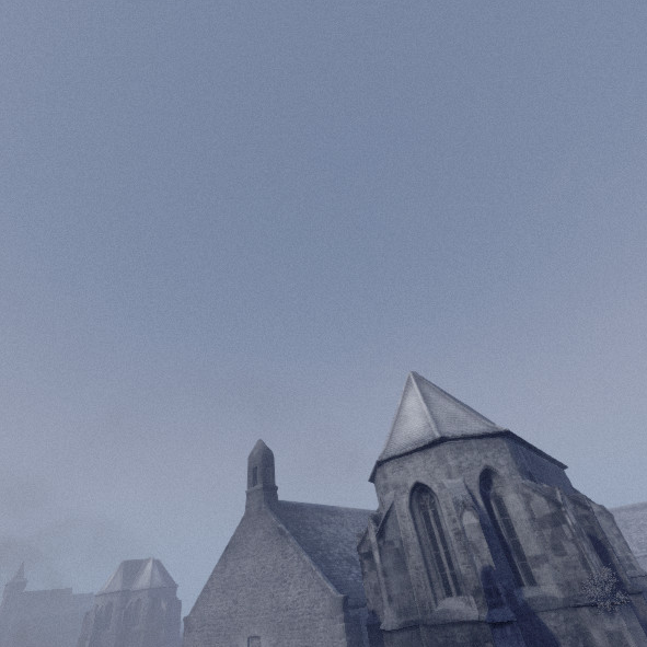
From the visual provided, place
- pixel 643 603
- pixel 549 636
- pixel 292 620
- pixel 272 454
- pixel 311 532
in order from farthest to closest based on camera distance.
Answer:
pixel 272 454
pixel 311 532
pixel 292 620
pixel 643 603
pixel 549 636

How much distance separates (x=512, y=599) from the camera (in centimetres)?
1053

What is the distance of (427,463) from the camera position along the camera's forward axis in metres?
13.4

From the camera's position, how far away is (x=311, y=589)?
17612 millimetres

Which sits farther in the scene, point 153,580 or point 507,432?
point 153,580

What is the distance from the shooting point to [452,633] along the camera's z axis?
34.9 feet

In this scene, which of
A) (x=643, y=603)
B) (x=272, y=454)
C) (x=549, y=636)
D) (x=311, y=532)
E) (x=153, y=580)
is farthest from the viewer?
(x=153, y=580)

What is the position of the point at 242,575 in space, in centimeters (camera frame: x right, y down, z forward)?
(-506, 1602, 2130)

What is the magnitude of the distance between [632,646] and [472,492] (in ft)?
16.2

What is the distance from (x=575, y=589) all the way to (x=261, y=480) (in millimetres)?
17988

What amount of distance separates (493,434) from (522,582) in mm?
4720

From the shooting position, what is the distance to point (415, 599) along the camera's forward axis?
38.3 feet

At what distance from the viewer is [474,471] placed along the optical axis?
12796 mm

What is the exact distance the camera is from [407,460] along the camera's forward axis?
13922mm

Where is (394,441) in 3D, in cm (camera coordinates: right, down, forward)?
(306, 536, 1510)

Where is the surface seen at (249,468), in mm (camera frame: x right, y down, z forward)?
(-5439, 10930, 25119)

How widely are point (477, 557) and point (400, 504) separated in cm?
342

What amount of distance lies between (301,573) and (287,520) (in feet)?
13.6

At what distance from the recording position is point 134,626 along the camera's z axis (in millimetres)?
53710

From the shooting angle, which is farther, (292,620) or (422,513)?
(292,620)

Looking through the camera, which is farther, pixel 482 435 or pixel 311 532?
pixel 311 532

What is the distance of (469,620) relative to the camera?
10.6m

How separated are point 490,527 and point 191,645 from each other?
21.9 m
